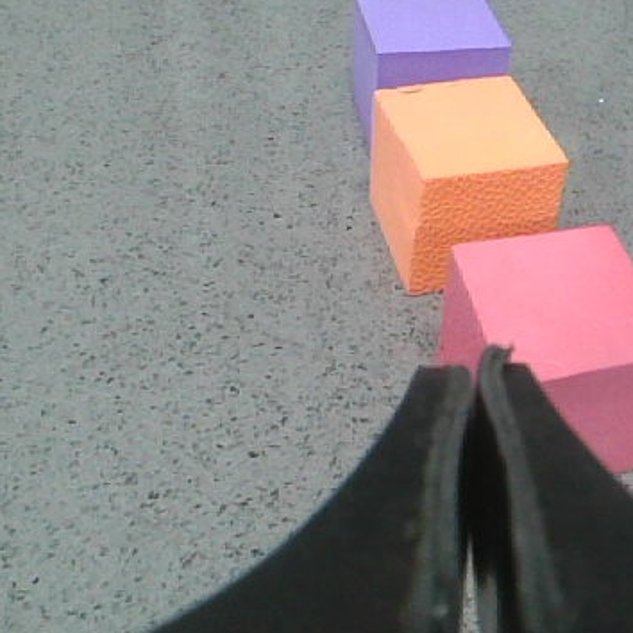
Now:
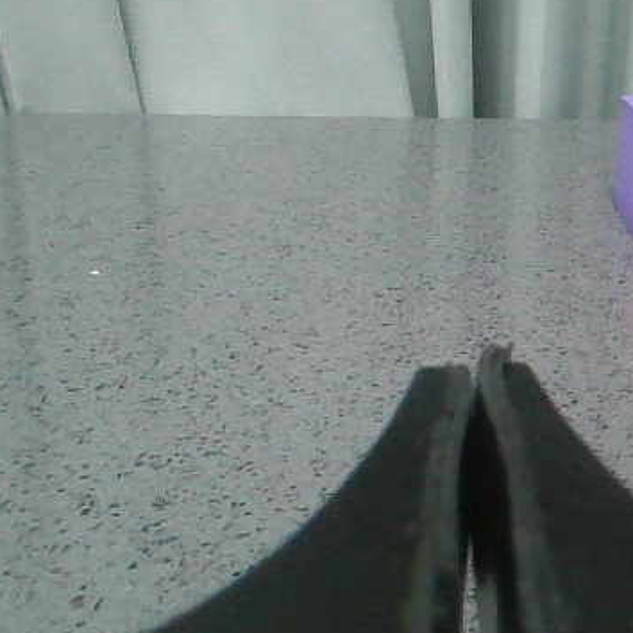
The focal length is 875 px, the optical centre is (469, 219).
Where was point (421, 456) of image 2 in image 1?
on the gripper
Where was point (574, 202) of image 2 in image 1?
[310, 95]
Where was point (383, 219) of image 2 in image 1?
[89, 135]
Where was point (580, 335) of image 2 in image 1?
[298, 317]
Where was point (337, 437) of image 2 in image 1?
[29, 508]
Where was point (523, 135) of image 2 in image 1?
out of view
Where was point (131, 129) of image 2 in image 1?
out of view
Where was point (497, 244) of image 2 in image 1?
[220, 173]
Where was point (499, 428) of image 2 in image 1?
on the gripper
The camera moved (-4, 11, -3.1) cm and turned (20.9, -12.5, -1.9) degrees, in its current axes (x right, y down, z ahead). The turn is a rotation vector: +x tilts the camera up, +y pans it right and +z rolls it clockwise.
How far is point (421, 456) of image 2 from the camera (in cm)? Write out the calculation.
Match in image 1: it moves with the camera, so can't triangulate
Estimated depth ≈ 9.2 cm
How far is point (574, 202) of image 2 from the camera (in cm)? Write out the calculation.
Match in image 1: (310, 95)
Lens distortion: small
Without the rotation = (310, 95) rotated by (-20.9, 12.5, 1.9) degrees = (503, 417)
Disparity in y = 417 - 202 = 215 px
Pixels from centre = 417 - 219 = 198 px
Depth = (focal length × move down - pixels from centre × move ahead) / disparity = (875 × 11 - 198 × (-3.1)) / 215 = (9625 - (-613.8)) / 215 = 10238.8 / 215 = 47.6 cm
